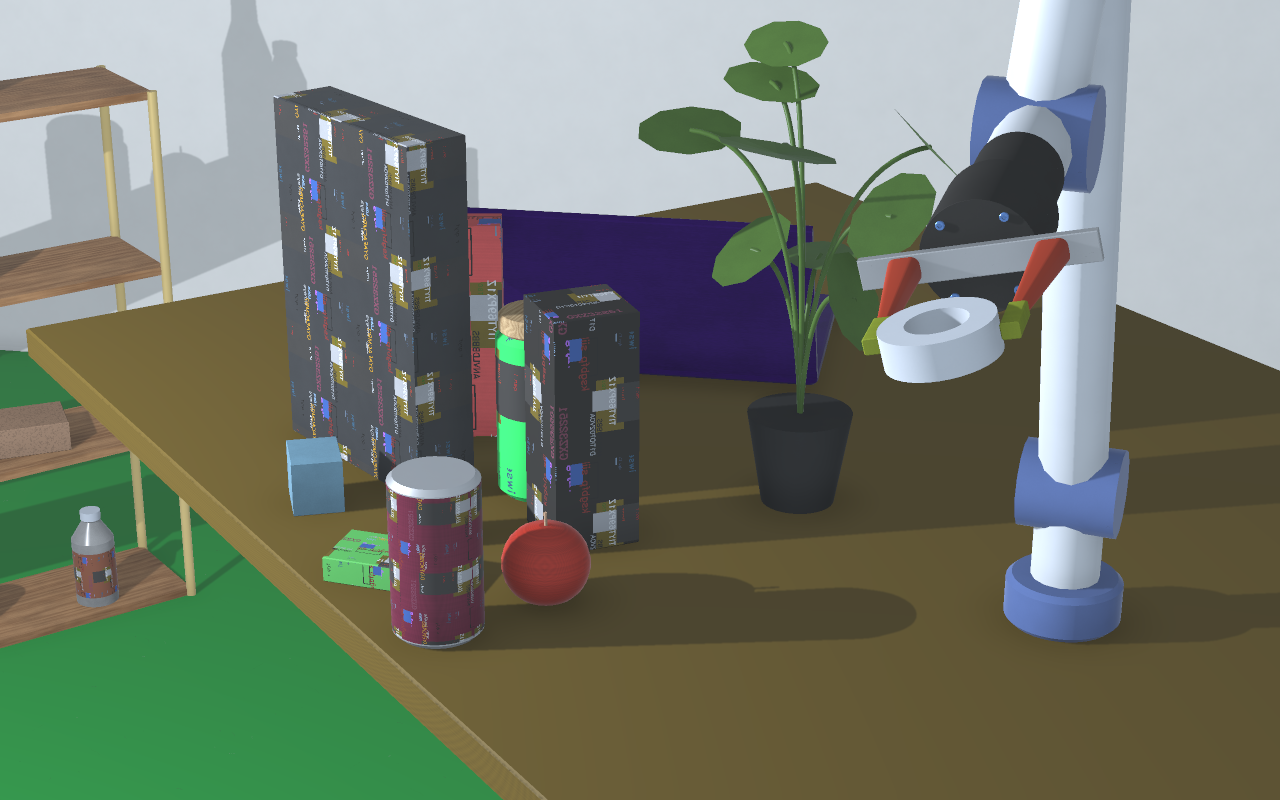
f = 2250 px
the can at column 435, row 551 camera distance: 1.5 m
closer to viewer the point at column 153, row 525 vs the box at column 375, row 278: The box at column 375, row 278
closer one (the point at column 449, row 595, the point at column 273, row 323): The point at column 449, row 595
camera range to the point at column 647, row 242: 1.9 m
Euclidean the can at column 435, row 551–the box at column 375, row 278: 0.3 m
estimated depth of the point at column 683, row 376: 2.1 m
